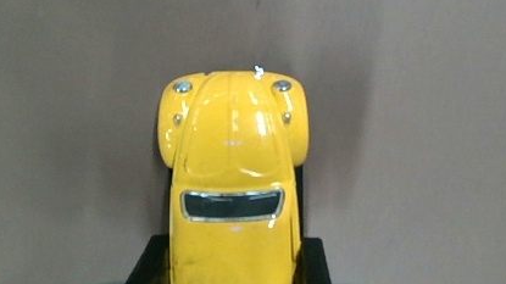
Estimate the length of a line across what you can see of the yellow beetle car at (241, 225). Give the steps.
True size ≈ 3.6 cm
Endpoints: (170, 225), (299, 225)
Size in pixels = 299 - 170 = 129 px
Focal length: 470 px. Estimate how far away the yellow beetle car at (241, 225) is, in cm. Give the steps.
Distance from the camera = focal length · true size / size in pixels = 470 · 3.6 / 129 = 13.1 cm
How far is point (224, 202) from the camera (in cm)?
12.8
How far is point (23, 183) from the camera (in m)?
0.156
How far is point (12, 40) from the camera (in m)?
0.153
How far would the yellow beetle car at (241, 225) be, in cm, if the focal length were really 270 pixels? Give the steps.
Distance from the camera = focal length · true size / size in pixels = 270 · 3.6 / 129 = 7.5 cm
